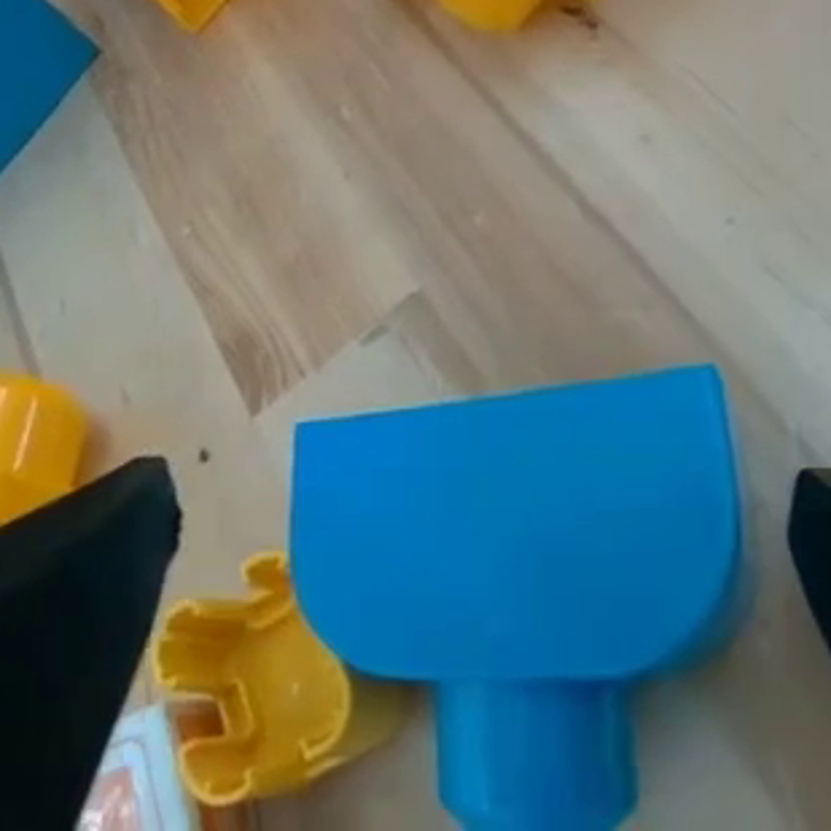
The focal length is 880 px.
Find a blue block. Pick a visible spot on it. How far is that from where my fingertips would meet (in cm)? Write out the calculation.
Where the fingertips would meet: at (490, 499), depth ≈ 10.9 cm
Blue block: at (517, 539), depth ≈ 11.1 cm
Ahead = object depth − fingertip depth = 11.1 − 10.9 = 0.2 cm
Right of the fingertips ≈ 0.4 cm
Down from the fingertips ≈ 0.5 cm
Straight-line distance = √(ahead² + right² + down²) = √(0.2² + 0.4² + 0.5²) = 0.7 cm
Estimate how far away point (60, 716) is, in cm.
8.0
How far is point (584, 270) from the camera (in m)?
0.16
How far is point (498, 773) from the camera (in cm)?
10.8
